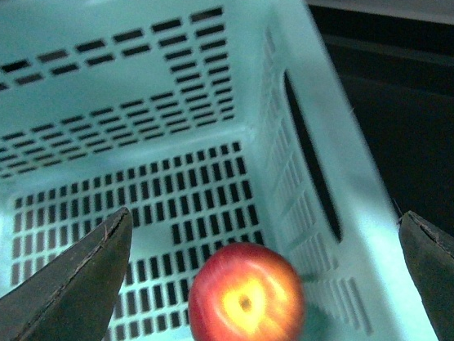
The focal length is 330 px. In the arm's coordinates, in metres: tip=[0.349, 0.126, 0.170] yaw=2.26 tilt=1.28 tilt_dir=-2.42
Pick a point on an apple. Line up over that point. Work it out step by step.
Apple: pixel (247, 296)
Where the gripper would land: (267, 334)
Error right in the picture ≈ -0.013 m
Error up in the picture ≈ 0.022 m
Picture right, in the arm's axes = (cos(yaw), sin(yaw)) = (cos(2.26), sin(2.26)) = (-0.636, 0.772)
Picture up, in the arm's axes = (-sin(yaw), cos(yaw)) = (-0.772, -0.636)
Move = error right × picture right + error up × picture up = -0.013 × (-0.636, 0.772) + 0.022 × (-0.772, -0.636) = (-0.009, -0.024) m
Goal = tip + move = (0.349, 0.126) + (-0.009, -0.024) = (0.340, 0.102) m
Length of the move = √((-0.009)² + (-0.024)²) = 0.026 m
Lined up to begin with (within 0.02 m)? 0.026 ≥ 0.02, so no
